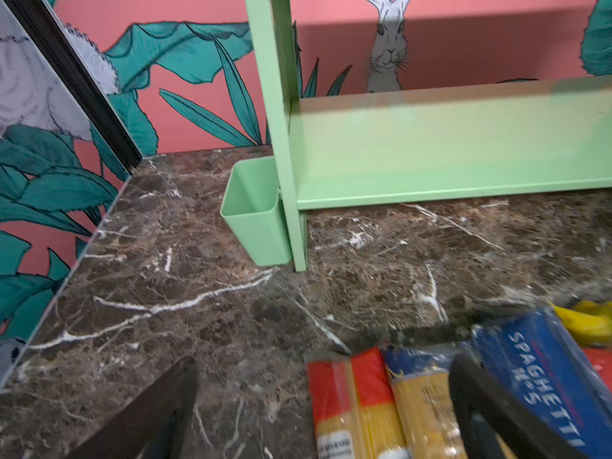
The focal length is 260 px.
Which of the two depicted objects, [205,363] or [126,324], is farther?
[126,324]

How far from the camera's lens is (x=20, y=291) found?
371 millimetres

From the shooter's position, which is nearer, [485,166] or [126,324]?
[485,166]

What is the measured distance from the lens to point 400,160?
0.261 metres

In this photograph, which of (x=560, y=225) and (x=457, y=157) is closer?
(x=457, y=157)

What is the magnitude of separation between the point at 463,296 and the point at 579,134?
20.5cm

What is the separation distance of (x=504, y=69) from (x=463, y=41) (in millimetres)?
110

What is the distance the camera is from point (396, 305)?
30.0 cm

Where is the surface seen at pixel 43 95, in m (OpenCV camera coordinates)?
(-0.406, -0.195, 0.419)

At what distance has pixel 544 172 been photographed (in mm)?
230

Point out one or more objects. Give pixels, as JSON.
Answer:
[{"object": "cup", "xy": [255, 207]}]

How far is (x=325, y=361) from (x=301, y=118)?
0.868 feet

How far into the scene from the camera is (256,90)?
19.23 inches

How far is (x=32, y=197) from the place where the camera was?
39.1 centimetres

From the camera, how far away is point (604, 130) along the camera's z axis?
0.258 meters

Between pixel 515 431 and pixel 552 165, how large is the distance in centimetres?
27.5

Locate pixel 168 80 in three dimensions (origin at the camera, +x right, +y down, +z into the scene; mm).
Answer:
(-248, -253, 476)

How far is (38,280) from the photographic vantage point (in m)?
0.395
